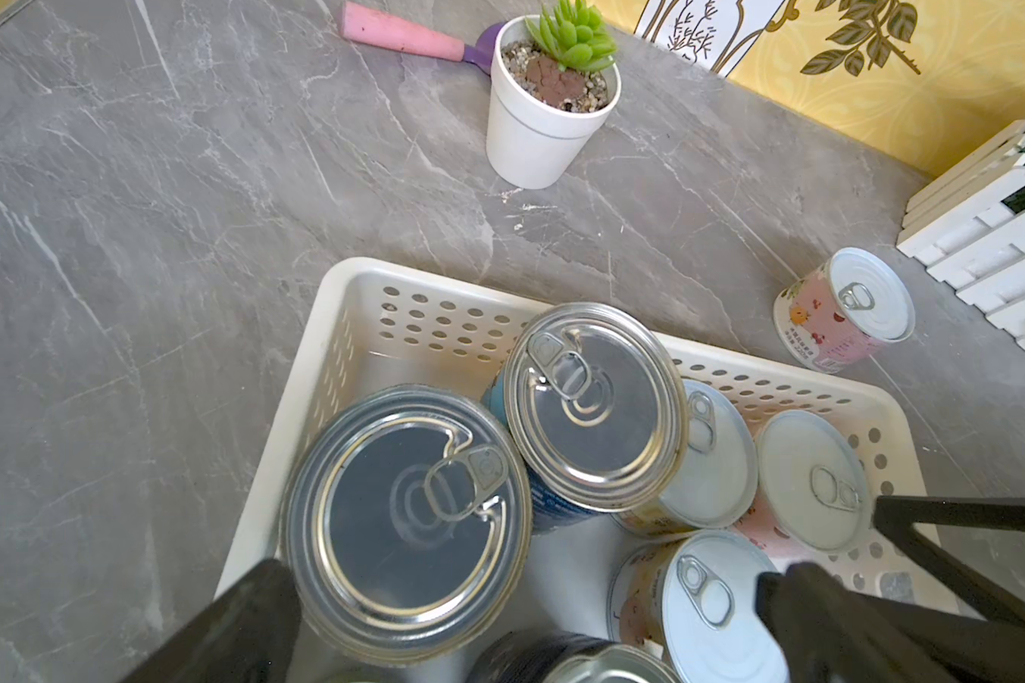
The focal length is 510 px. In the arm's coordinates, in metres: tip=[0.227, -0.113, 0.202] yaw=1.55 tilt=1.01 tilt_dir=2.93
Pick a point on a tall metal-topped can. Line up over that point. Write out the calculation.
Tall metal-topped can: at (404, 522)
Going straight down, the gripper lands at: (449, 597)
Gap right in the image: about -0.017 m
Gap up in the image: about 0.022 m
Image right, in the arm's axes = (cos(yaw), sin(yaw)) = (cos(1.55), sin(1.55)) = (0.021, 1.000)
Image up, in the arm's axes = (-sin(yaw), cos(yaw)) = (-1.000, 0.021)
Move = gap right * image right + gap up * image up = -0.017 * (0.021, 1.000) + 0.022 * (-1.000, 0.021) = (-0.022, -0.017) m
New position = tip + move = (0.227, -0.113) + (-0.022, -0.017) = (0.205, -0.130) m
Length of the move = sqrt((-0.022)^2 + (-0.017)^2) = 0.028 m
Lined up already (within 0.02 m)? 0.028 >= 0.02, so no
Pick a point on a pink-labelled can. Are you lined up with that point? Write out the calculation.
Pink-labelled can: at (844, 310)
Going straight down, the gripper lands at: (449, 597)
Gap right in the image: about 0.281 m
Gap up in the image: about 0.173 m
Image right, in the arm's axes = (cos(yaw), sin(yaw)) = (cos(1.55), sin(1.55)) = (0.021, 1.000)
Image up, in the arm's axes = (-sin(yaw), cos(yaw)) = (-1.000, 0.021)
Move = gap right * image right + gap up * image up = 0.281 * (0.021, 1.000) + 0.173 * (-1.000, 0.021) = (-0.167, 0.285) m
New position = tip + move = (0.227, -0.113) + (-0.167, 0.285) = (0.060, 0.172) m
Length of the move = sqrt((-0.167)^2 + 0.285^2) = 0.330 m
Lined up (within 0.02 m)? 0.330 >= 0.02, so no
